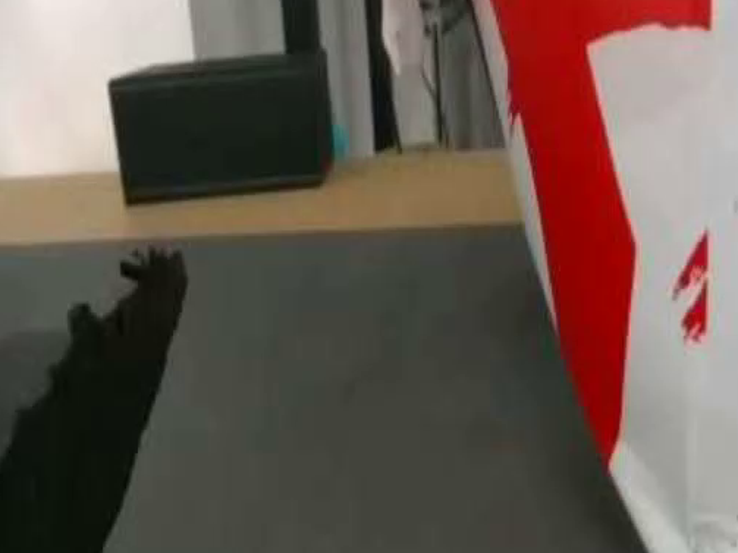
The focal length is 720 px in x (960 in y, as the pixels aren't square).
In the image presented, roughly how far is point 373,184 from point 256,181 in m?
0.117

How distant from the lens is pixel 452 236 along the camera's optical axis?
548mm

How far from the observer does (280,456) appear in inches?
12.84

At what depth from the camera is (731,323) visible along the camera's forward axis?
18.9cm

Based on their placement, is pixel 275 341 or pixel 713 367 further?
pixel 275 341

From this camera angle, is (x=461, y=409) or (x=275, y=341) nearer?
(x=461, y=409)

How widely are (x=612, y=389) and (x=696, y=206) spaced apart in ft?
0.187

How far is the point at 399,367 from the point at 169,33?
58.6cm

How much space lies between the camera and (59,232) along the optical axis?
2.238 feet

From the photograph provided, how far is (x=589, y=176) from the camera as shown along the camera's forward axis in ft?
0.707

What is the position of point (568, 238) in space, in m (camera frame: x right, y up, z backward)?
(0.066, 0.009, -0.233)

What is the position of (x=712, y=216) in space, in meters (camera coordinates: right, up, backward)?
(0.092, 0.012, -0.186)

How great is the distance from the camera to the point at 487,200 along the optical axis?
2.040 feet

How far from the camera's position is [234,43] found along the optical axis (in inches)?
36.81

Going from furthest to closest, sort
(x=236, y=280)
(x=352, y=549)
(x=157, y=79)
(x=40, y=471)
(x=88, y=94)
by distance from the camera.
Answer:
1. (x=88, y=94)
2. (x=157, y=79)
3. (x=236, y=280)
4. (x=352, y=549)
5. (x=40, y=471)

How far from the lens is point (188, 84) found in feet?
2.309

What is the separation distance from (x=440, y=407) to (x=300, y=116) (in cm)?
41.0

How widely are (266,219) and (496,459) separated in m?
0.377

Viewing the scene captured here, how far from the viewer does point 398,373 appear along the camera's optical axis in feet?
1.236

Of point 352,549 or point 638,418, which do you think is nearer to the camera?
point 638,418

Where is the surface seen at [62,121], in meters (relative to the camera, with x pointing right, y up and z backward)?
(-0.376, 0.144, -0.907)

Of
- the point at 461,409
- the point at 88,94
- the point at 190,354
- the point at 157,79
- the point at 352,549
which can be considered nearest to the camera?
the point at 352,549

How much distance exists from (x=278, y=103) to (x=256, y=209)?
0.088 metres
